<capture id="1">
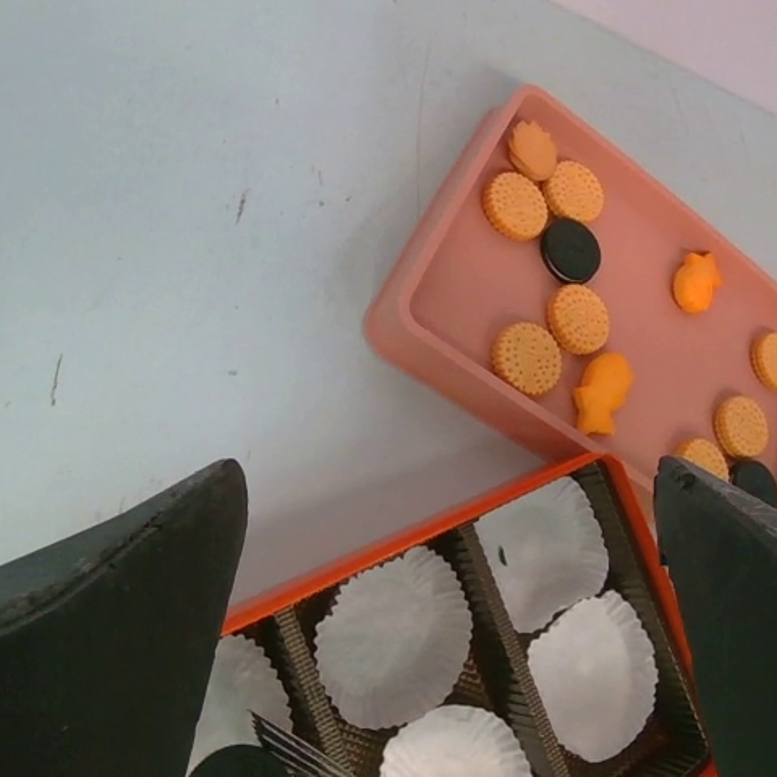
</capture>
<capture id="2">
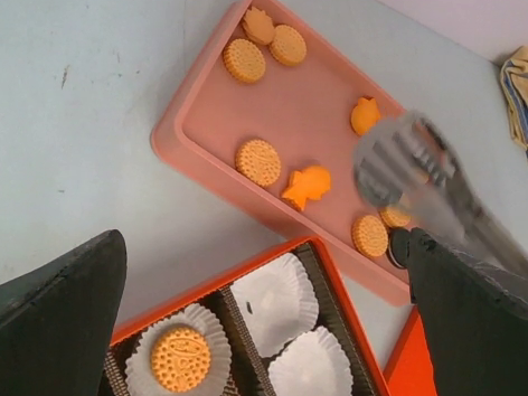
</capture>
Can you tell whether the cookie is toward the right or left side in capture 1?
Right.
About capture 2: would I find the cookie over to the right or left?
Left.
